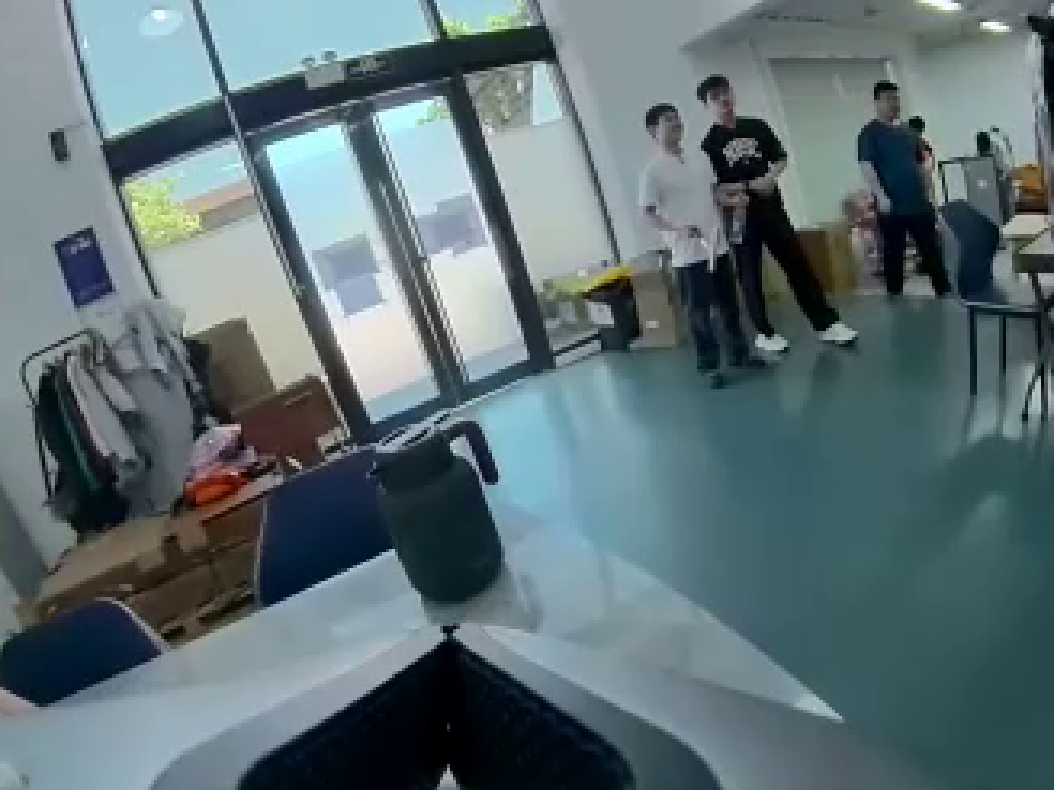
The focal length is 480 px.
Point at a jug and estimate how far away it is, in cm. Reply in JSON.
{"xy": [438, 515], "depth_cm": 53.4}
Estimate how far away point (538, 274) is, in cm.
355.6
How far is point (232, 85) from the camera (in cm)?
273.5
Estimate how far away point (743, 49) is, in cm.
335.7
